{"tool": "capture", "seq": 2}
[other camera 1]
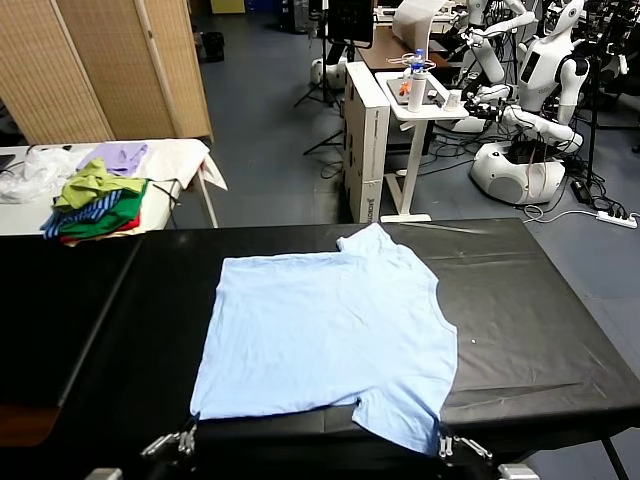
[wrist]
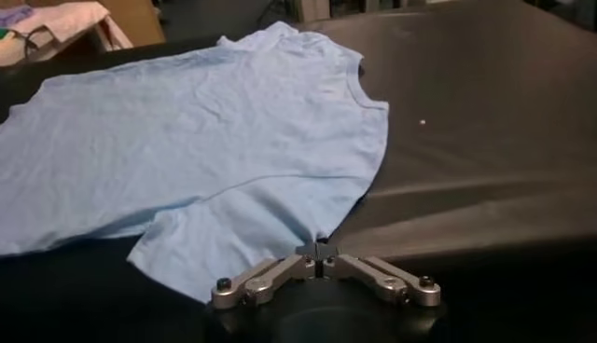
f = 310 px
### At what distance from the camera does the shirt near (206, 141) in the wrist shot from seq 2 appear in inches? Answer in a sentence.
It's 15.2 inches away.

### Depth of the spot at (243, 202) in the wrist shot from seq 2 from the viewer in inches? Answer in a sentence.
The spot at (243, 202) in the wrist shot from seq 2 sits about 12.0 inches away.

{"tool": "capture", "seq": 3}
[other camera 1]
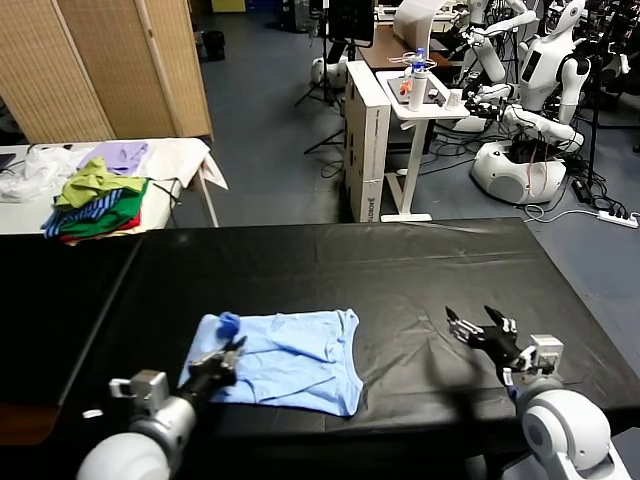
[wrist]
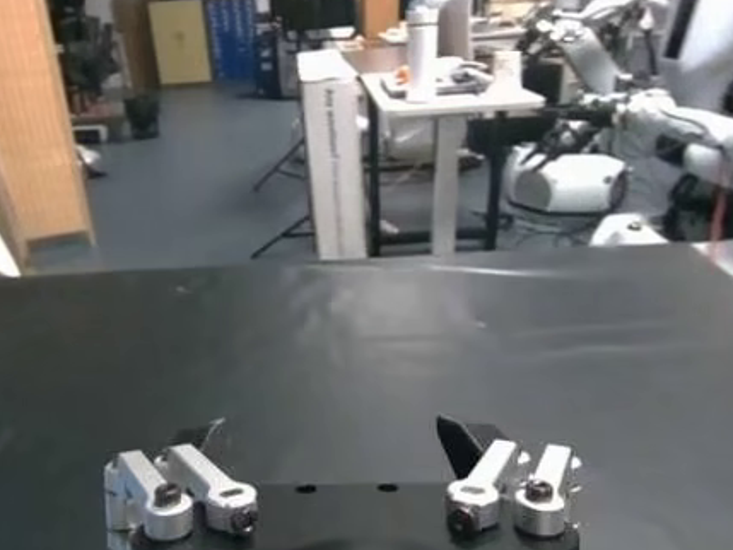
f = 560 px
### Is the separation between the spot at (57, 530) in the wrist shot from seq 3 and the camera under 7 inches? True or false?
false

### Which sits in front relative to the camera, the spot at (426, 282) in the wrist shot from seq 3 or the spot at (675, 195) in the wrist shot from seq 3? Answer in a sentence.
The spot at (426, 282) in the wrist shot from seq 3 is closer.

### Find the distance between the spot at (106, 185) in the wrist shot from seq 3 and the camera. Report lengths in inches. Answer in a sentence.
It's about 140.3 inches away.

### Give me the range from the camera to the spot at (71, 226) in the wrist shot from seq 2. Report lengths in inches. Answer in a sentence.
It's about 11.9 inches away.

